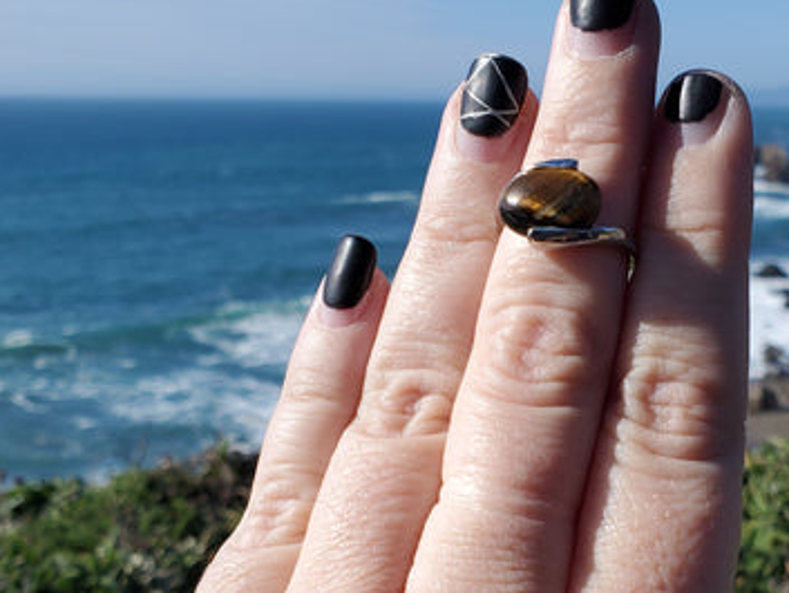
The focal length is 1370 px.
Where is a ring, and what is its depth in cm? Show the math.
Location: (557, 206)
Edges: (508, 186), (633, 242)
Span in pixels = sqrt((633 - 508)**2 + (242 - 186)**2) = 137 px
Real span ~ 1.9 cm
Depth = focal length * real span / span in pixels = 1370 * 1.9 / 137 = 19.0 cm
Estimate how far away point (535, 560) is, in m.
0.19
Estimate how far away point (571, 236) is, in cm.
19.1
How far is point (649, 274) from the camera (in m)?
0.20
